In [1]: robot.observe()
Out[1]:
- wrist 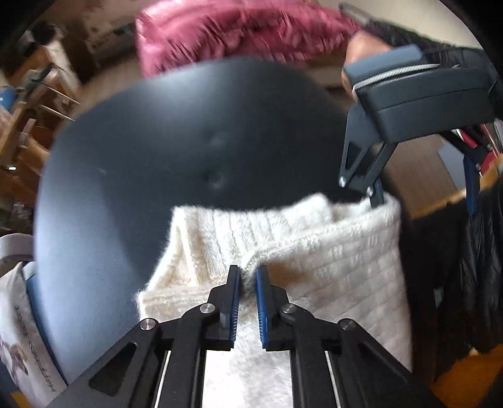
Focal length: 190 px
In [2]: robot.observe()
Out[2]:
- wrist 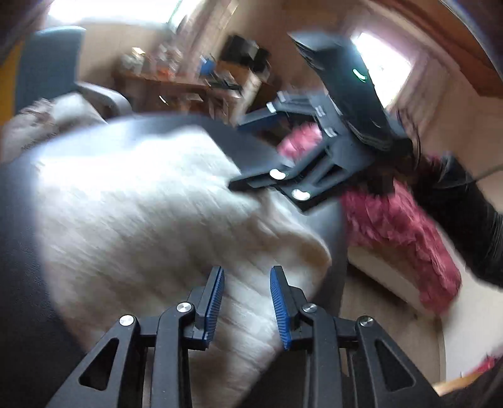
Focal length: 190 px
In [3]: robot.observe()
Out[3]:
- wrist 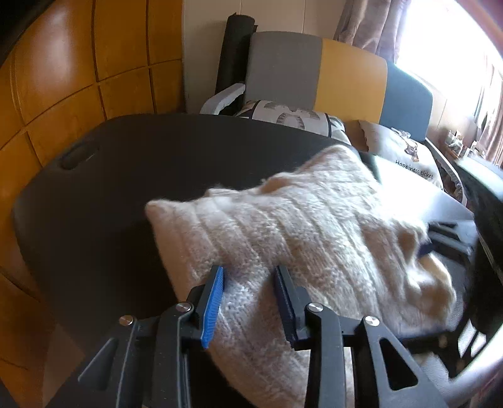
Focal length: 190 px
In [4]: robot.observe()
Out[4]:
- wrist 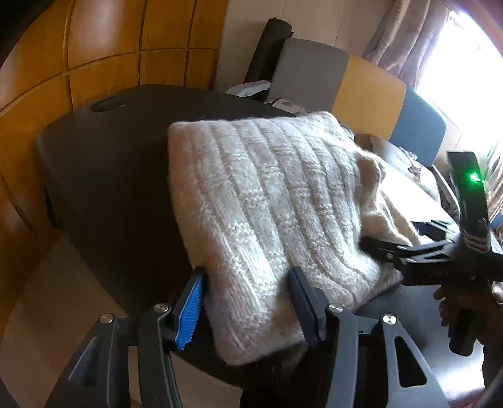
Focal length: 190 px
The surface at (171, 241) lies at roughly 18.4cm from the camera.
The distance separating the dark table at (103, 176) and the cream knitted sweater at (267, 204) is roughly 25.3cm.
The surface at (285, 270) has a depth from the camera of 11.9cm.
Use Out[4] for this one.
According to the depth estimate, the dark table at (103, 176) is 22.6cm from the camera.
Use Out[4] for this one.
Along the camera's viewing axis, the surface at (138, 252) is 16.9cm out.
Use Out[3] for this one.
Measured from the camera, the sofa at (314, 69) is 69.6cm away.
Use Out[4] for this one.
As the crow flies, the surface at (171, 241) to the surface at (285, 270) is 12.0cm.
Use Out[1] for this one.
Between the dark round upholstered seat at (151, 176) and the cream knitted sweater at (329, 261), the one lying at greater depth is the dark round upholstered seat.
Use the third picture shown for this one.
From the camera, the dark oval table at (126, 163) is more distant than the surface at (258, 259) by 20.3cm.
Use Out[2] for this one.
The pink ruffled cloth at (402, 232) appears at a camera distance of 70.5cm.
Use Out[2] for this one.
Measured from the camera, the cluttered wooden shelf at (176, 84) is 89.1cm away.
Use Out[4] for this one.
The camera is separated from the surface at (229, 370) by 11.7cm.
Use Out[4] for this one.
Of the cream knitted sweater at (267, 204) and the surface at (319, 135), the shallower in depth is the cream knitted sweater at (267, 204).
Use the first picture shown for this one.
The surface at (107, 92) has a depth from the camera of 96.9cm.
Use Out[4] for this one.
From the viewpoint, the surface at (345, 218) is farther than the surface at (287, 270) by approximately 3.1cm.
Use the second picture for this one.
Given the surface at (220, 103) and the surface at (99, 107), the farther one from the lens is the surface at (220, 103).
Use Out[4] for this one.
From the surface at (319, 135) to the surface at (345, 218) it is 9.0cm.
